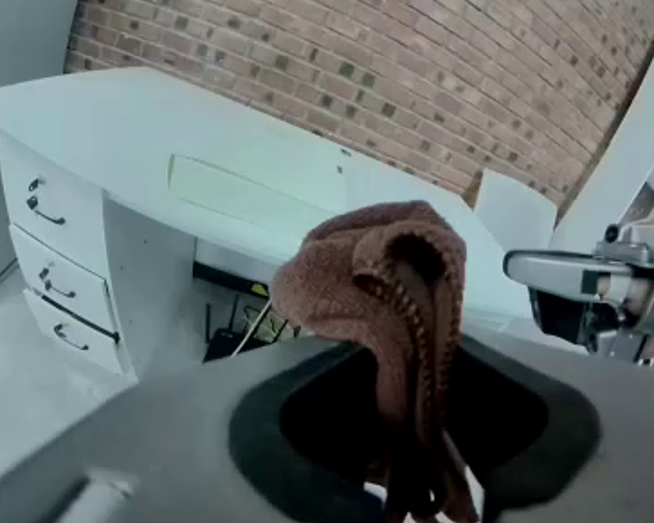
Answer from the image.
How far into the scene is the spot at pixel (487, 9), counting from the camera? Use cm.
The distance from the camera to the spot at pixel (487, 9) is 51.8 cm.
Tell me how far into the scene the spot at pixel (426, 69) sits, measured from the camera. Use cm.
In this image, the depth of the spot at pixel (426, 69) is roughly 67.8 cm.
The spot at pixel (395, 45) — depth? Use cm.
The spot at pixel (395, 45) is at a depth of 64.4 cm.
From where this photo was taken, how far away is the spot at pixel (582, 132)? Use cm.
The spot at pixel (582, 132) lies at roughly 72.3 cm from the camera.
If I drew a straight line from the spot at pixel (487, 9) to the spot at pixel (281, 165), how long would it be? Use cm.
The spot at pixel (281, 165) lies at a distance from the spot at pixel (487, 9) of about 82.4 cm.
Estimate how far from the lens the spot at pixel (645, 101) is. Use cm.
Looking through the camera, the spot at pixel (645, 101) is about 47.3 cm away.
